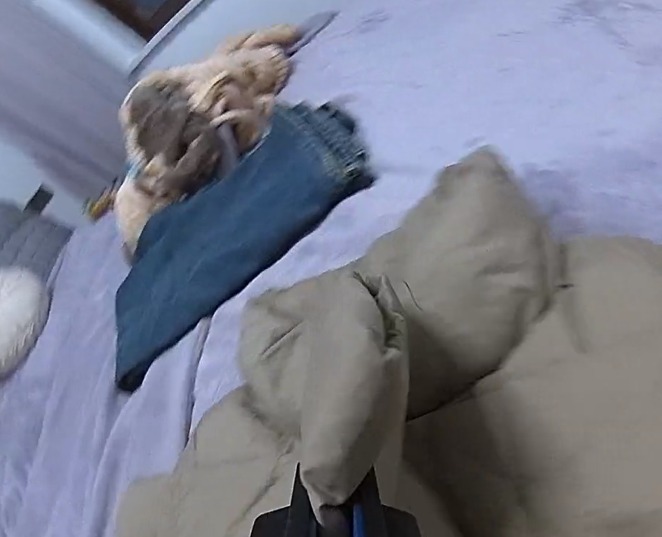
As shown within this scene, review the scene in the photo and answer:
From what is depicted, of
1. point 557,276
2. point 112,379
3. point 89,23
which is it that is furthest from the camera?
point 89,23

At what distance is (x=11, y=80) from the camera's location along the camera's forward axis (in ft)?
4.86

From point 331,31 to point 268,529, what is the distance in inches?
44.79

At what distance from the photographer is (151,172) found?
71.2cm

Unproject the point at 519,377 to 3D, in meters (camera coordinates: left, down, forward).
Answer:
(-0.083, 0.045, 0.177)

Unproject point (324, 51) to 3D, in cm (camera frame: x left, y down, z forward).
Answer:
(1.3, -49.4, 91.1)

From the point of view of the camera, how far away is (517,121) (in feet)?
1.22

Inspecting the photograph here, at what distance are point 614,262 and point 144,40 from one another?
2105 millimetres

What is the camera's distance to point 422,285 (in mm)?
218

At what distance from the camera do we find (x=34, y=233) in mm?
1464

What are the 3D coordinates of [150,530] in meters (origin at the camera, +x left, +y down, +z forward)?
(0.156, 0.215, 0.303)

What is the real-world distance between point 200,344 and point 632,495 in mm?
453

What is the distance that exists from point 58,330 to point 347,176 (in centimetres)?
97.8

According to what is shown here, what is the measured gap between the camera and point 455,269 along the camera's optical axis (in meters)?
0.21

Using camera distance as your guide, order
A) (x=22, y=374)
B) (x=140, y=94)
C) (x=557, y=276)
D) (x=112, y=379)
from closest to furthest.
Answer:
(x=557, y=276), (x=112, y=379), (x=140, y=94), (x=22, y=374)

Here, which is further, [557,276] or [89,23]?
[89,23]

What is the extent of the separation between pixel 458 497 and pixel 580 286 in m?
0.12

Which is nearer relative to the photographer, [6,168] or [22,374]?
[22,374]

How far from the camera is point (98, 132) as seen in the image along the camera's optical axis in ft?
5.93

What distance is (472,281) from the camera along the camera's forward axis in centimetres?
20.4

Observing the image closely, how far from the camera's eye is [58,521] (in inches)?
18.47

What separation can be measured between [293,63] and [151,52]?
1.02 meters

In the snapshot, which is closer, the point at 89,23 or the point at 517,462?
the point at 517,462
